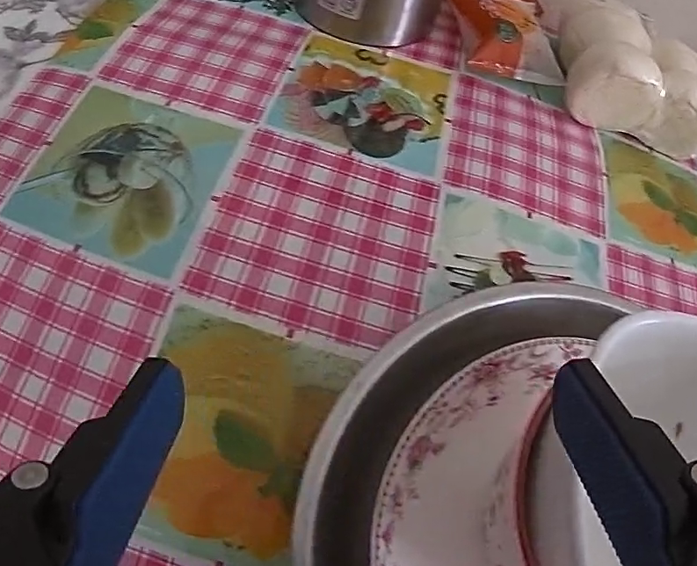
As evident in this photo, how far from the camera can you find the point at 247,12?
39.1 cm

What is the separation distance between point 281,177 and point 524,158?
17.4 centimetres

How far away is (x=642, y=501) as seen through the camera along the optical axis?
0.239 ft

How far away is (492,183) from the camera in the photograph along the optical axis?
343mm

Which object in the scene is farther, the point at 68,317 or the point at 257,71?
the point at 257,71

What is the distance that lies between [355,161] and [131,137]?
143 millimetres

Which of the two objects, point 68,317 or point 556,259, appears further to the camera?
point 556,259

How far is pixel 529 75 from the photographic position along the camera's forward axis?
1.299ft

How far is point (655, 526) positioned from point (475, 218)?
273 mm

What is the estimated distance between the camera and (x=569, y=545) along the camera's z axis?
124 millimetres

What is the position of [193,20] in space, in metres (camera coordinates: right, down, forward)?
(-0.123, -0.202, 0.372)

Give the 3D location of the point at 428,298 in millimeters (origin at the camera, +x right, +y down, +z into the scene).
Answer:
(44, 9, 293)

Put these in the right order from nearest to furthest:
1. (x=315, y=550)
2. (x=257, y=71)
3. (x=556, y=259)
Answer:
1. (x=315, y=550)
2. (x=556, y=259)
3. (x=257, y=71)

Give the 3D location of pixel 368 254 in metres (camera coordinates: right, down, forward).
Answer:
(0.011, -0.016, 0.301)

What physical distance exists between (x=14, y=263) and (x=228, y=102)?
171 millimetres

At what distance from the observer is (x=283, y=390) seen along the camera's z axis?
0.830 ft

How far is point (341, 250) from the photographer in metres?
0.298

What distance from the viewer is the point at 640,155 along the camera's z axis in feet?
1.296

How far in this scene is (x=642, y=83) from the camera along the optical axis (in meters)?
0.348

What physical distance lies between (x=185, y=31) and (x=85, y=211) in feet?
0.578

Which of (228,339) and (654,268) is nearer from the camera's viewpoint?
(228,339)

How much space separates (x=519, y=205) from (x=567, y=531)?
0.251m

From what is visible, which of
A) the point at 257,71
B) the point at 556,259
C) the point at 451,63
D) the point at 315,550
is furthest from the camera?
the point at 451,63
